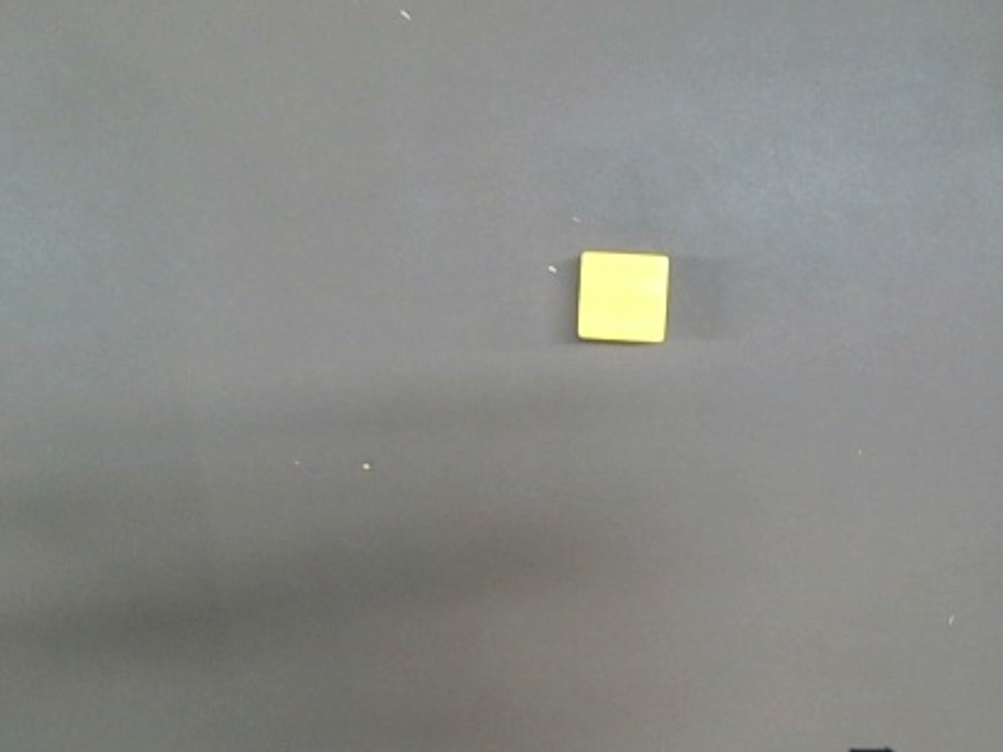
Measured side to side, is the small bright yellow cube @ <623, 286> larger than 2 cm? Yes.
